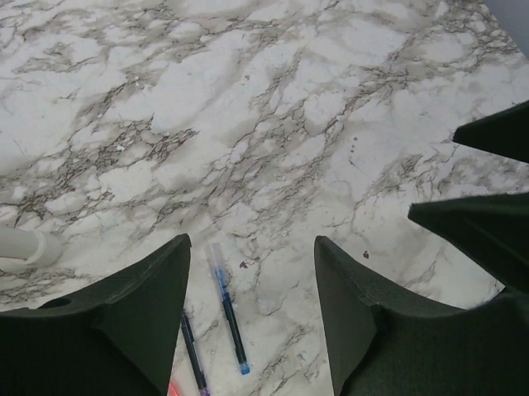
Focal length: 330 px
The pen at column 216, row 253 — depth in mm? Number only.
366

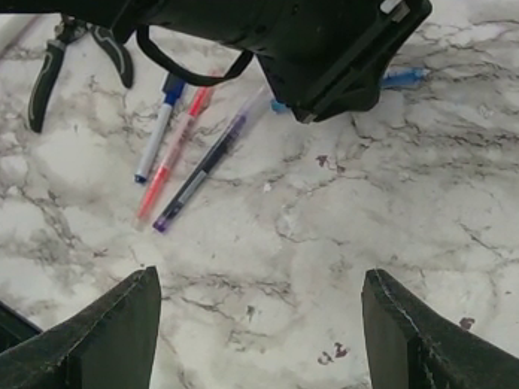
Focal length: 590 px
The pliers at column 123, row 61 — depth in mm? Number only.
536

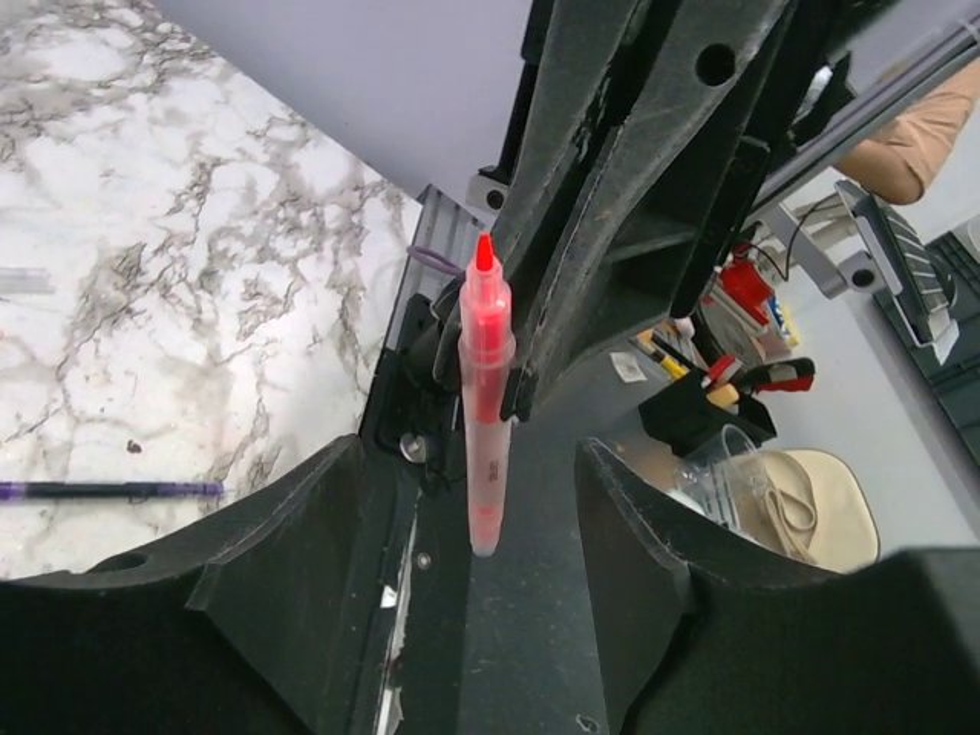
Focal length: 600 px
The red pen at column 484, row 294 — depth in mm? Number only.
93

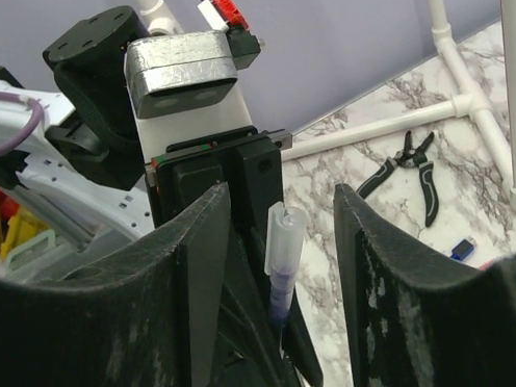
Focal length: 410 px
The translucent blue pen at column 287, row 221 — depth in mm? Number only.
145

